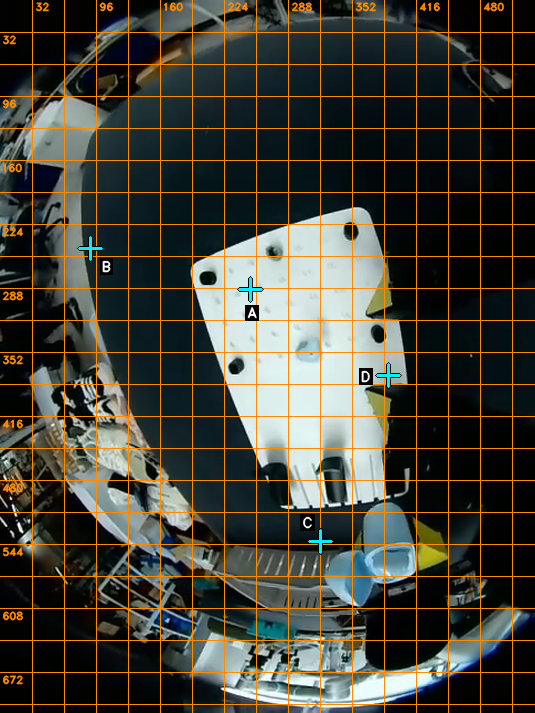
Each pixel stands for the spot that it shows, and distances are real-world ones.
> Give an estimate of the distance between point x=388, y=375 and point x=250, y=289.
~13.6 cm
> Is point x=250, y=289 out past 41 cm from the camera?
nope
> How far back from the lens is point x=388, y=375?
~18.1 cm
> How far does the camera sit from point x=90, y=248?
~22.7 cm
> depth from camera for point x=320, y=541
~28.2 cm
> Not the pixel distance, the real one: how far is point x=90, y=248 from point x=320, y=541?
~56.0 cm
